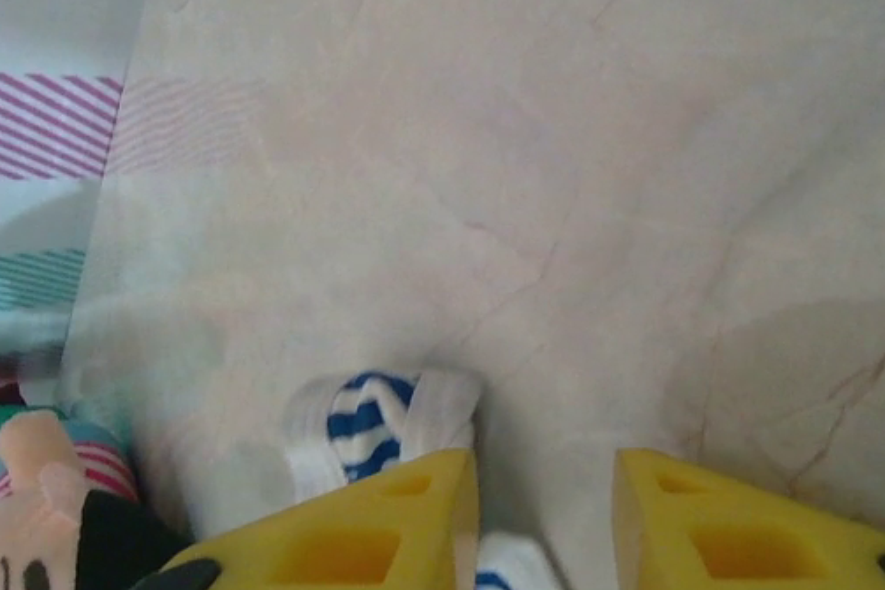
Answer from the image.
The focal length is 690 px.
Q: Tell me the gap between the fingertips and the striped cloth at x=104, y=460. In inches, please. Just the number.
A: 14
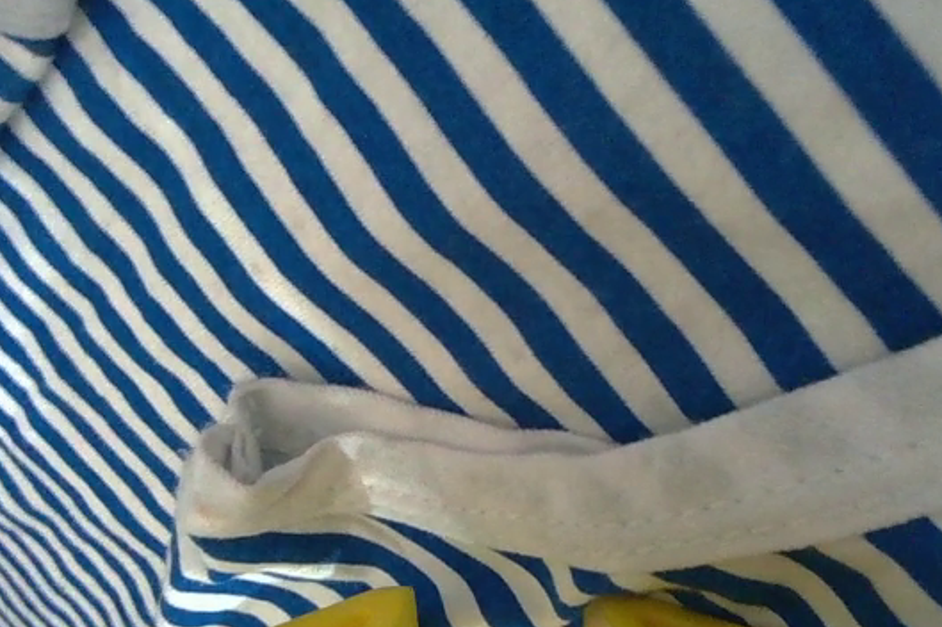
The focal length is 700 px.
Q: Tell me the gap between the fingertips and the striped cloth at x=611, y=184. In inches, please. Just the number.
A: 2
